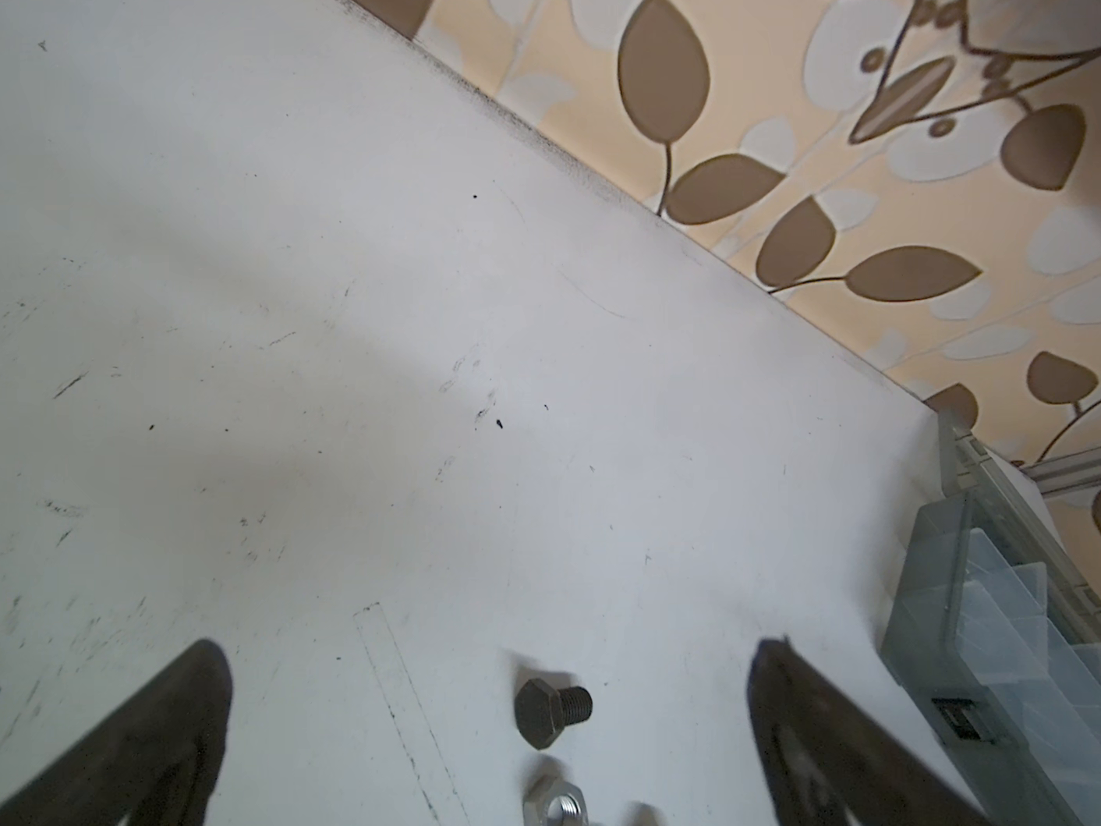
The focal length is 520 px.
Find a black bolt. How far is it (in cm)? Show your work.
Position in the image: (548, 707)
Edges: (518, 728), (577, 686)
Size in pixels = √((577 − 518)² + (728 − 686)²) = 72 px
Actual size ≈ 3.1 cm
Distance from the camera = focal length × actual size ÷ size in pixels = 520 × 3.1 ÷ 72 = 22.4 cm
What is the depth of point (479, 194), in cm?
38.0
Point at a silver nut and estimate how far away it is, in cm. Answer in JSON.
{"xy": [553, 800], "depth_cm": 21.4}
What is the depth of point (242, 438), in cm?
22.5
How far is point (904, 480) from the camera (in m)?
0.519
